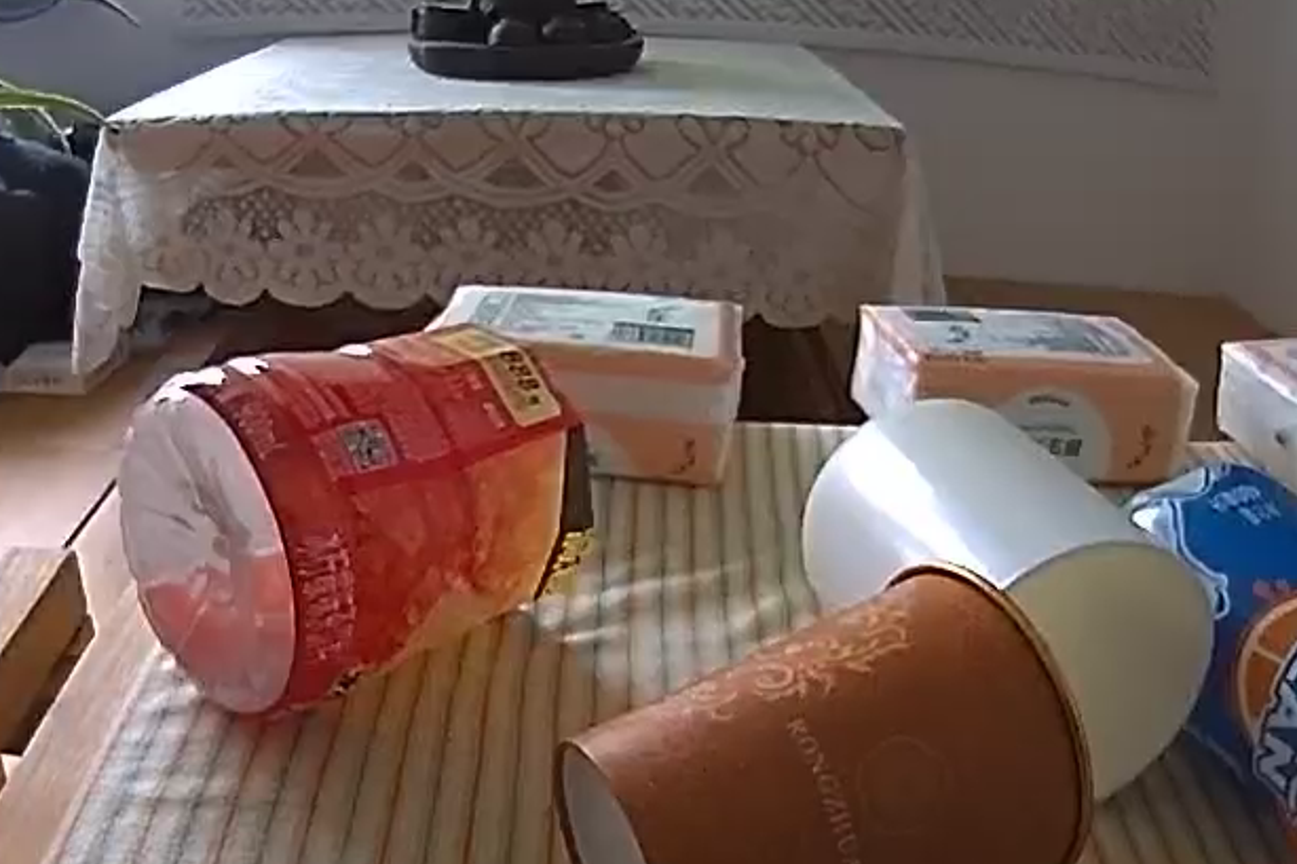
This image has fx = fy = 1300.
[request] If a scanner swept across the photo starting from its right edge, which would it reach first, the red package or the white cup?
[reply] the white cup
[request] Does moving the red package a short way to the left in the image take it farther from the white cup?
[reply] yes
